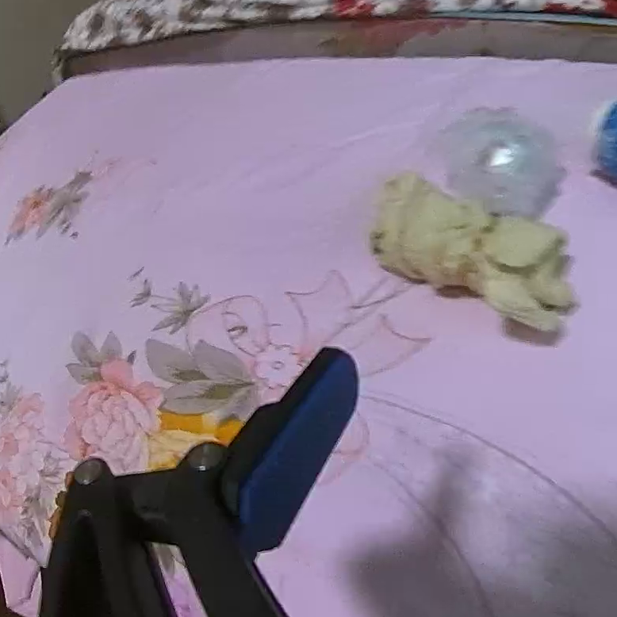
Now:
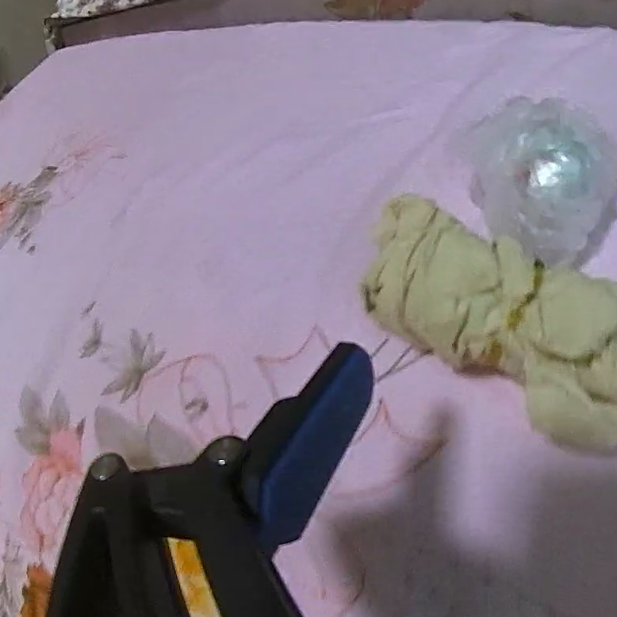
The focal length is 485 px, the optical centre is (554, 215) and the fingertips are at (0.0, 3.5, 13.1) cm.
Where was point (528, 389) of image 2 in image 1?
[488, 296]
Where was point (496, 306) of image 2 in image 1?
[466, 236]
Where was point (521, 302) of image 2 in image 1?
[482, 232]
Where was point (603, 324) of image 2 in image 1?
[538, 246]
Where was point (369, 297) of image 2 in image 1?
[375, 242]
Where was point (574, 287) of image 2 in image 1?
[519, 225]
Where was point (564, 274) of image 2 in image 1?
[513, 219]
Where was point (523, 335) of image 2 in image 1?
[484, 254]
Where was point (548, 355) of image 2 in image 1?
[501, 267]
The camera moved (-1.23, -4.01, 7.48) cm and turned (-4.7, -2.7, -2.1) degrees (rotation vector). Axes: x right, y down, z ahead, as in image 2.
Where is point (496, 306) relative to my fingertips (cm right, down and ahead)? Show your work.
In image 1: (466, 236)
Lens distortion: small
Corrected for the turn = (466, 236) rotated by (4.7, 2.7, 2.1) degrees = (489, 193)
Shift in y = 193 - 306 = -113 px
Pixels from centre = 193 - 215 = -22 px
Depth = (focal length × move down - pixels from centre × move ahead) / shift = (485 × (-4.01) - (-22) × 7.48) / (-113) = (-1944.85 - (-164.56)) / (-113) = -1780.29 / (-113) = 15.8 cm
Right of the camera = (x - centre x) × depth / focal length = (496 - 554) × 15.8 / 485 = -1.9 cm
Down from the camera = (y - centre y) × depth / focal length = (306 - 215) × 15.8 / 485 = 3.0 cm
Offset = (right, down, depth) - fingertips = (-1.9, 3.0, 15.8) - (0.0, 3.5, 13.1) = (-1.9, -0.5, 2.7) cm
Is that point where the fingertips would close? no
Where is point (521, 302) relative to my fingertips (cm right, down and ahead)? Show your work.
In image 1: (482, 232)
Lens distortion: small
Corrected for the turn = (482, 232) rotated by (4.7, 2.7, 2.1) degrees = (505, 190)
Shift in y = 190 - 302 = -112 px
Pixels from centre = 190 - 215 = -25 px
Depth = (focal length × move down - pixels from centre × move ahead) / shift = (485 × (-4.01) - (-25) × 7.48) / (-112) = (-1944.85 - (-187)) / (-112) = -1757.85 / (-112) = 15.7 cm
Right of the camera = (x - centre x) × depth / focal length = (521 - 554) × 15.7 / 485 = -1.1 cm
Down from the camera = (y - centre y) × depth / focal length = (302 - 215) × 15.7 / 485 = 2.8 cm
Offset = (right, down, depth) - fingertips = (-1.1, 2.8, 15.7) - (0.0, 3.5, 13.1) = (-1.1, -0.7, 2.6) cm
Is that point where the fingertips would close? no
